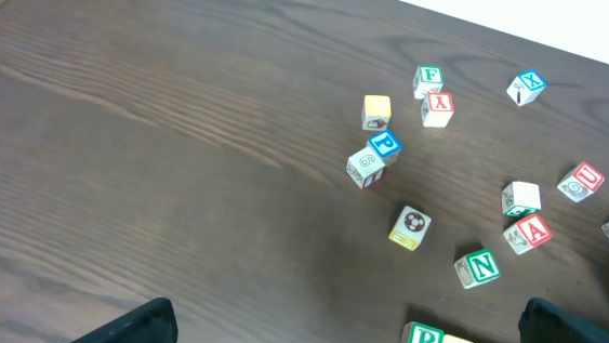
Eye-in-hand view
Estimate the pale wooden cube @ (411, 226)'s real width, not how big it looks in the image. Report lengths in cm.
2.9 centimetres.

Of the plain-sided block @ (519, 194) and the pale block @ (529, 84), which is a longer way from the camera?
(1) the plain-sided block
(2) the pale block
(2)

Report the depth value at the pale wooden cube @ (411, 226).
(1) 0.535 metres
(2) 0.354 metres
(2)

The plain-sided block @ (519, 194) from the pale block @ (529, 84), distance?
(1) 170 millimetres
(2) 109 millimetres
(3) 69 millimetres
(1)

